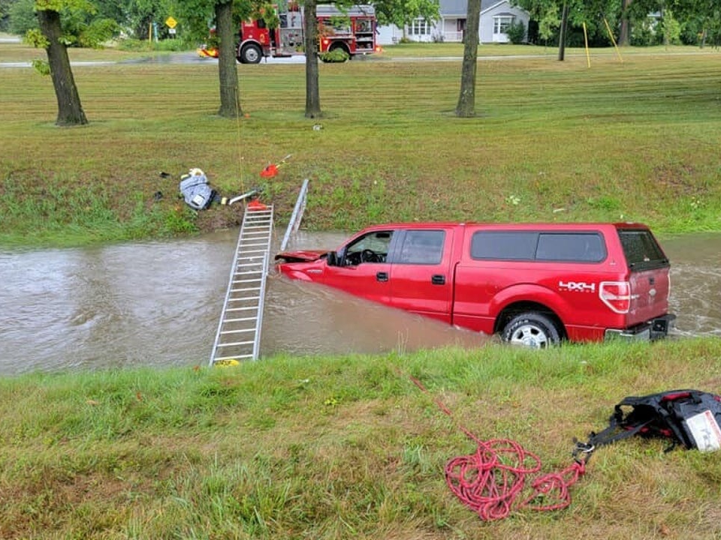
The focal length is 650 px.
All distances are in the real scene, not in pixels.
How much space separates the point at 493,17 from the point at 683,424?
6264cm

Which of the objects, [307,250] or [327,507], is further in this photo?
[307,250]

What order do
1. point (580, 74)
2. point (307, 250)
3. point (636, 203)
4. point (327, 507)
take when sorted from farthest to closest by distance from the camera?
point (580, 74)
point (636, 203)
point (307, 250)
point (327, 507)

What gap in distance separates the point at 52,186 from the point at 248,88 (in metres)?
13.9

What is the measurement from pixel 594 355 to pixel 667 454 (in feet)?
6.56

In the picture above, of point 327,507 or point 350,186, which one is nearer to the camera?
point 327,507

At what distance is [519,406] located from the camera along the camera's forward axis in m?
4.52

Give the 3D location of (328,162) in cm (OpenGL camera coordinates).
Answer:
(-76, 259, -1580)

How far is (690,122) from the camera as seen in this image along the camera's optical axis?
18.9 metres

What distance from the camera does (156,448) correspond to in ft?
13.3

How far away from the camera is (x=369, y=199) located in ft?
47.8

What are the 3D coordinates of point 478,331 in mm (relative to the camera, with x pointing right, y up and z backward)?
(1434, -755, -7912)

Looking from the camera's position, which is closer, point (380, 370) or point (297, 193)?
point (380, 370)

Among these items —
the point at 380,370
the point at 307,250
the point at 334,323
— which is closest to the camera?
the point at 380,370

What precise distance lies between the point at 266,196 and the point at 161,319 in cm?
599

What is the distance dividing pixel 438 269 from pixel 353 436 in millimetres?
4346

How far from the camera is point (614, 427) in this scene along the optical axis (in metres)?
4.05

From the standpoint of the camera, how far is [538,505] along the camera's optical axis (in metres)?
3.35

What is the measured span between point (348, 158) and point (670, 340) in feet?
34.7

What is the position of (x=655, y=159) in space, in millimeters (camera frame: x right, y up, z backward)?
(7267, 2732, -15777)

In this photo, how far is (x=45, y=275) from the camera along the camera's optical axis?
439 inches

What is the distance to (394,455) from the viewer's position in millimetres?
3815

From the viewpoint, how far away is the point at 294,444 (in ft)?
13.1
